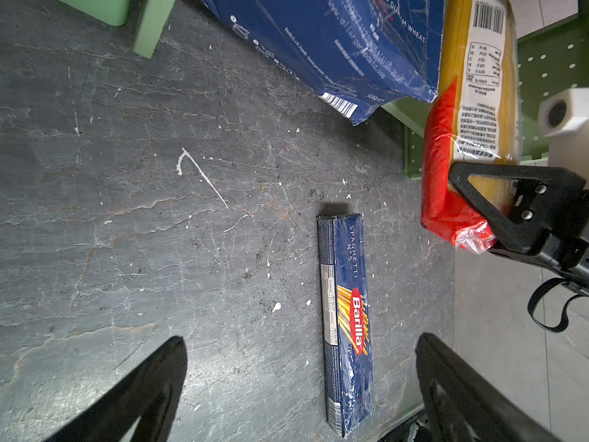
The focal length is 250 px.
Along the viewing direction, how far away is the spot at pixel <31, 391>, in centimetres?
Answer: 17.8
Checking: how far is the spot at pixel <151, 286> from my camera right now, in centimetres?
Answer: 22.3
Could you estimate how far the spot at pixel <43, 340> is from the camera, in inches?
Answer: 7.1
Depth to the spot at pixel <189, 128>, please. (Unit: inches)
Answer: 9.6
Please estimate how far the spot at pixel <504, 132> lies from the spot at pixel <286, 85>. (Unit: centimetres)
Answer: 24.6
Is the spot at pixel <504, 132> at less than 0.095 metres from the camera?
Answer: No.
